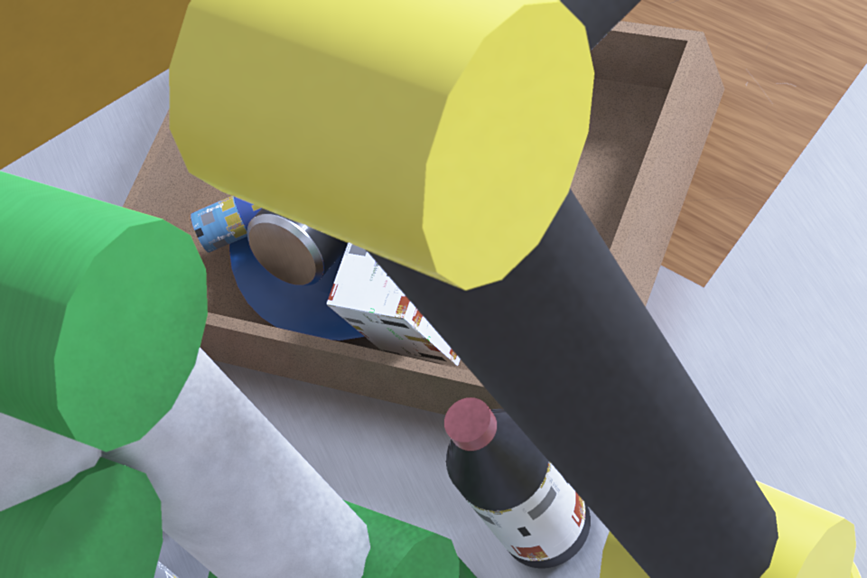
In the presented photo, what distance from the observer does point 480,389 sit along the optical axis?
1380 millimetres

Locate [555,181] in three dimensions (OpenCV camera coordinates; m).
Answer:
(0.045, -0.039, 0.747)

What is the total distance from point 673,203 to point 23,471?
0.637 metres

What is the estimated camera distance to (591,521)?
138.3cm

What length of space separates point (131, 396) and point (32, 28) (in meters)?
2.025

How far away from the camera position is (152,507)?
1.031 meters

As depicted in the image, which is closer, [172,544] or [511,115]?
[511,115]

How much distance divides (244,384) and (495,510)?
1.005 feet

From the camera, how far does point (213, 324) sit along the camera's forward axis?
1.469 meters

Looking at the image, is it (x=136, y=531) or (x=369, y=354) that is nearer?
(x=136, y=531)

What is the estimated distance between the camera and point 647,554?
3.530 feet

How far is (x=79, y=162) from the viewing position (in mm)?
1685

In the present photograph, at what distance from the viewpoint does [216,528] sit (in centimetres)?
109.3

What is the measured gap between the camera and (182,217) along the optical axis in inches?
63.31

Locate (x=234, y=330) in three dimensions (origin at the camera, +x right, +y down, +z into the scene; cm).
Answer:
(-14.3, 3.0, 146.1)

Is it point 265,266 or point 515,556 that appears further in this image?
point 265,266

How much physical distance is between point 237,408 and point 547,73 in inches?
15.80
